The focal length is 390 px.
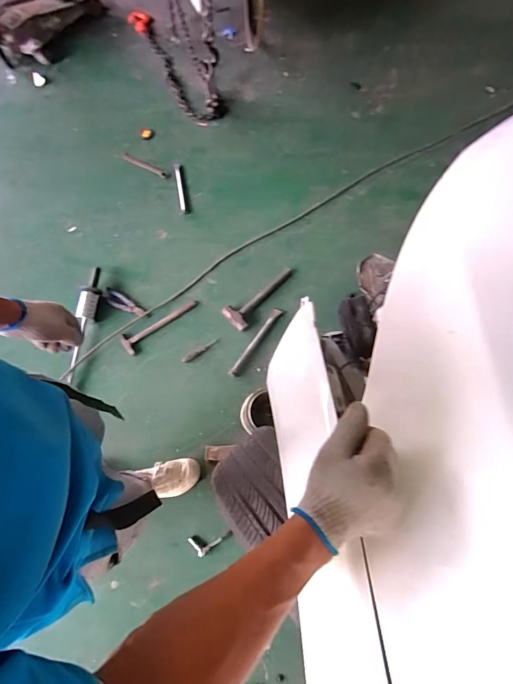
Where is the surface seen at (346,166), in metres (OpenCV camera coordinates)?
(0.410, -0.806, 1.802)

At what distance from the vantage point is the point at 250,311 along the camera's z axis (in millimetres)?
1510

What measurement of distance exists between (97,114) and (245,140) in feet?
2.225

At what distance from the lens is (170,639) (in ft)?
1.037

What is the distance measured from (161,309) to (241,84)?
48.49 inches

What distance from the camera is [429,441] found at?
441 mm

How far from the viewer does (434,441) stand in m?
0.440

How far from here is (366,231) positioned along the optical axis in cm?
166.8

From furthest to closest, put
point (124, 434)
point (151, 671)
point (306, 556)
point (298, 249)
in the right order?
point (298, 249), point (124, 434), point (306, 556), point (151, 671)

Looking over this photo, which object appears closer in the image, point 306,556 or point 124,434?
point 306,556

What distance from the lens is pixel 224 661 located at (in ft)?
0.983

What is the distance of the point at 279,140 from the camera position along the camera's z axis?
1.812 m

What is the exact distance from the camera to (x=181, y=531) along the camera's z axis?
1274 mm

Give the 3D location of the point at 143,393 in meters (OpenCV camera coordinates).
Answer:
(-0.414, 0.187, 1.437)

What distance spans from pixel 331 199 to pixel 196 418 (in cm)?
110.4

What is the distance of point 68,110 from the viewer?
5.882ft

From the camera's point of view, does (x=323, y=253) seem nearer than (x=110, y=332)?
No

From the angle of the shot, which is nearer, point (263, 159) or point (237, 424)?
point (237, 424)

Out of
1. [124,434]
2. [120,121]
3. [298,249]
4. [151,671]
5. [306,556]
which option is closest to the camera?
[151,671]

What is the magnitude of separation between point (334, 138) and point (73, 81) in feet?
4.091

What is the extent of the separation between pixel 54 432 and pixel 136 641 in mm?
189

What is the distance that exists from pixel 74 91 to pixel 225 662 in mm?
2221

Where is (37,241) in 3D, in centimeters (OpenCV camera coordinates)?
(-87.4, -40.3, 156.5)
